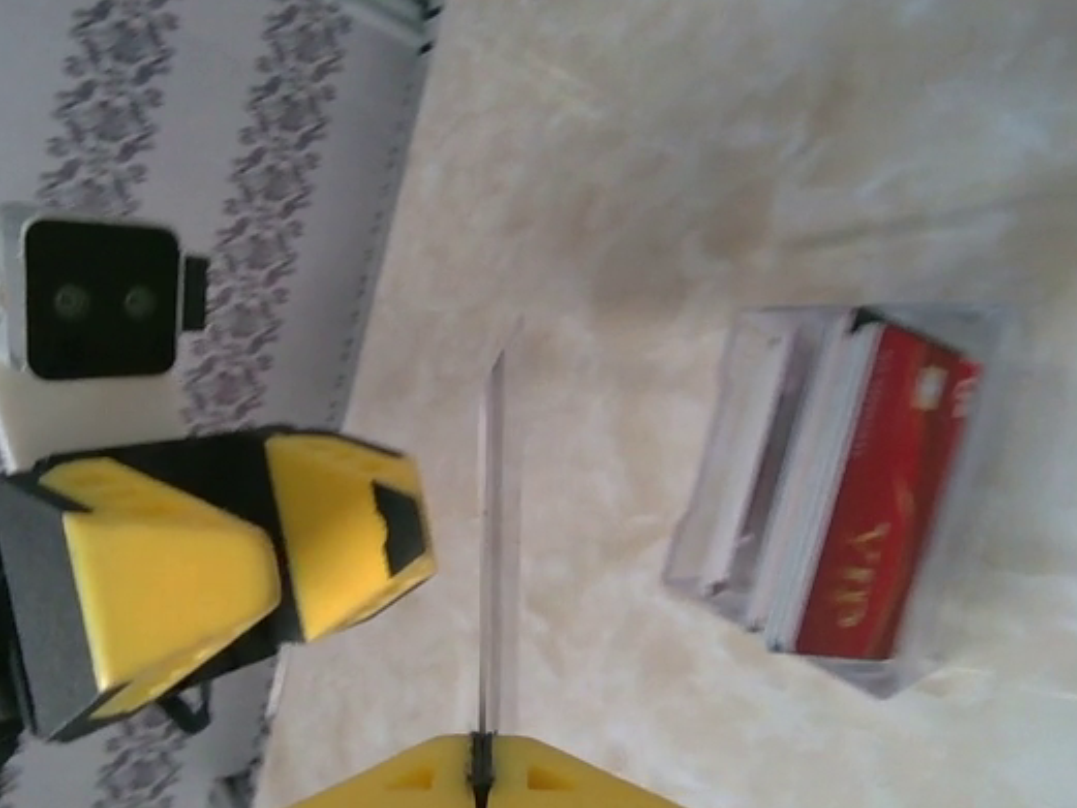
### what length is the red card
85 millimeters

